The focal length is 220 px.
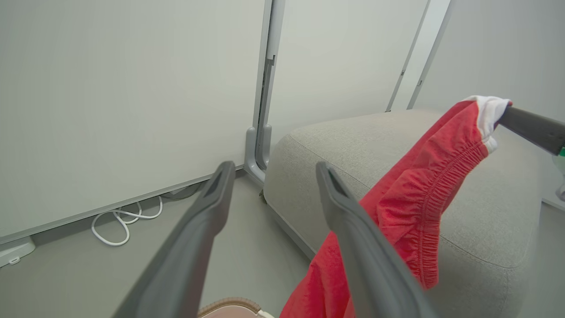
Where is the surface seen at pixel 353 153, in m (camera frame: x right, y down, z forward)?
(0.160, 0.003, 0.481)

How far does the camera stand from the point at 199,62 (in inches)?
23.23

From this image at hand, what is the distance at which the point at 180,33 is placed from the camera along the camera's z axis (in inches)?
20.81

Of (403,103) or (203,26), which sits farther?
(403,103)

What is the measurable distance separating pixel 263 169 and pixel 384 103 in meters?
0.979

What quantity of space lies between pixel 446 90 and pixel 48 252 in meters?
1.832

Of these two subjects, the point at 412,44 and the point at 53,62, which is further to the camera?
the point at 412,44

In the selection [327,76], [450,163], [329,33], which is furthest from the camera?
[327,76]

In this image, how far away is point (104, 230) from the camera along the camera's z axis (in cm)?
61.1

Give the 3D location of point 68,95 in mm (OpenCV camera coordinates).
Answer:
(-457, -123, 441)

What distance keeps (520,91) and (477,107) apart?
1288 millimetres

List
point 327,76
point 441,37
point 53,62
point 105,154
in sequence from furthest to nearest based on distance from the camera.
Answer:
1. point 441,37
2. point 327,76
3. point 105,154
4. point 53,62

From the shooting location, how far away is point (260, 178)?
0.849 metres

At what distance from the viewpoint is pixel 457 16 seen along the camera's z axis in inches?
43.52

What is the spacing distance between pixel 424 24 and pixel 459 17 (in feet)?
0.546

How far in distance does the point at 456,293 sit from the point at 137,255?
0.698m

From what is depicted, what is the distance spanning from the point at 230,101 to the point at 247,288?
0.547 m

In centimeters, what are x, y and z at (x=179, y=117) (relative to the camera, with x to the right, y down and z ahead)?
(-29.7, -10.1, 62.3)

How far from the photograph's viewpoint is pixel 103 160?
0.543 m

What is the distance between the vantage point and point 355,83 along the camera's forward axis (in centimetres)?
111.0

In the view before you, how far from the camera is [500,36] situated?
0.985 meters

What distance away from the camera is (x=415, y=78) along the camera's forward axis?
1.340 m
